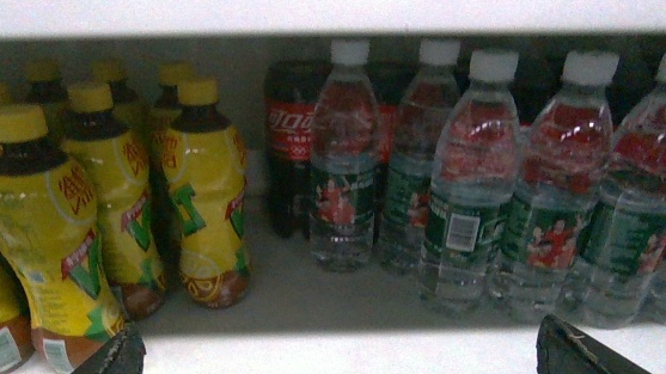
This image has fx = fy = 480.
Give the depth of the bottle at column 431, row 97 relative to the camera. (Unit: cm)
~40.6cm
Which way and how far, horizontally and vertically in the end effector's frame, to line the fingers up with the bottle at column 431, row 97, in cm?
right 10.8cm, down 3.0cm
